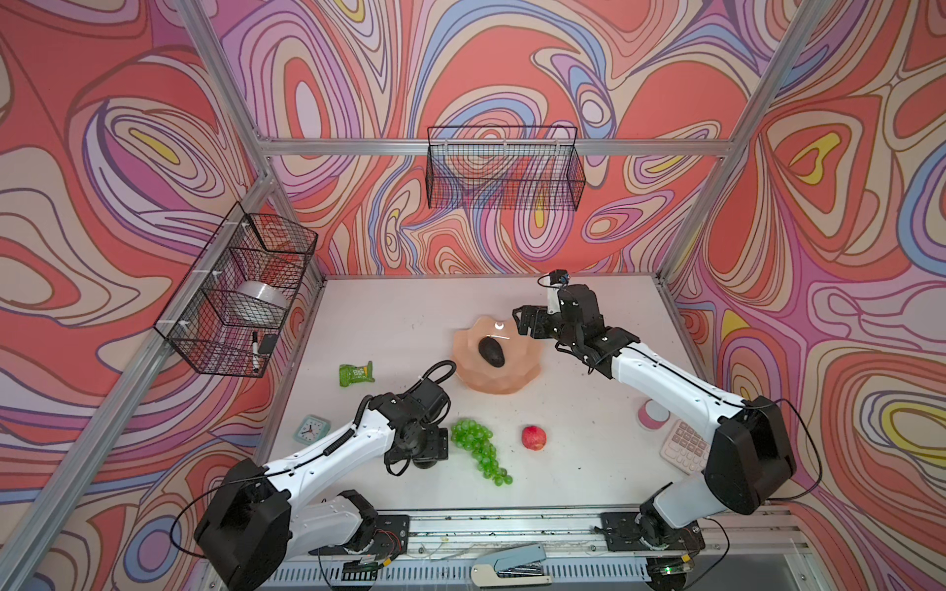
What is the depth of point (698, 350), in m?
1.102
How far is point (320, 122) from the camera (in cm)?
89.0
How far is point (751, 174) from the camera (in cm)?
89.4
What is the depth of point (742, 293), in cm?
90.9
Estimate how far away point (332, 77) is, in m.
0.817
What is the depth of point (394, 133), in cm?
91.8
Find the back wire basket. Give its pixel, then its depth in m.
(526, 168), 1.000 m
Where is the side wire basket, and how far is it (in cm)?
(231, 309), 72.6 cm
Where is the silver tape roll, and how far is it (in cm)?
(251, 302), 70.8 cm
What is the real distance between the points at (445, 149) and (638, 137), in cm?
50.1
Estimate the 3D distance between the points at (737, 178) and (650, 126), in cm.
27.0
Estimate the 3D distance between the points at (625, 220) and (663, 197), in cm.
12.0
